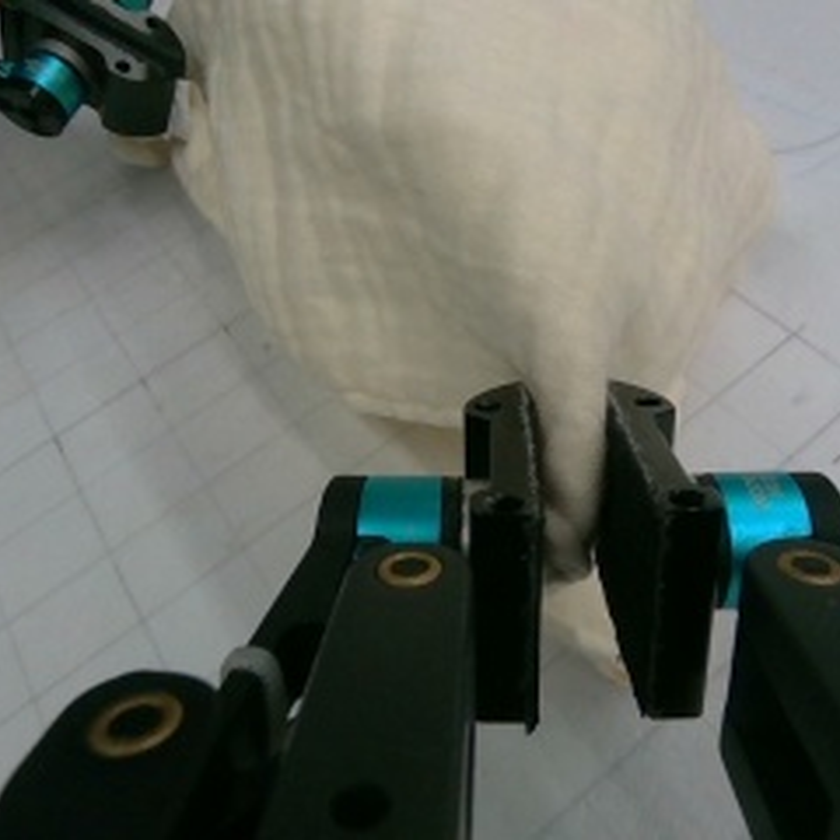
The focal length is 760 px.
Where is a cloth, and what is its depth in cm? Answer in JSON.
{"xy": [474, 169], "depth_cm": 10.3}
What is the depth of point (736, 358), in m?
0.161
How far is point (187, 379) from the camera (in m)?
0.184
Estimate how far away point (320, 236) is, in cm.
13.0
